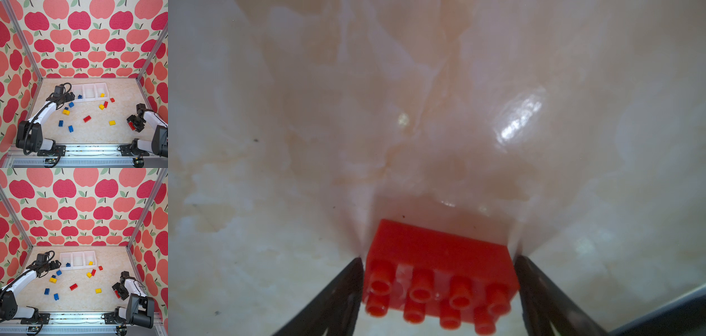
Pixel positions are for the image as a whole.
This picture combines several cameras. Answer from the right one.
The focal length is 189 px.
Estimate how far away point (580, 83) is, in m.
0.06
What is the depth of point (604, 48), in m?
0.06
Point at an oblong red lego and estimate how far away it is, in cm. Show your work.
Position in the image: (441, 262)
Opposite edges: (366, 265), (513, 297)
Apparent size = √((513 − 366)² + (297 − 265)²) = 150 px
Physical size ≈ 6.1 cm
Depth = focal length × physical size / apparent size = 189 × 6.1 / 150 = 7.7 cm
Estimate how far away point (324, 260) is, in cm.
10.2
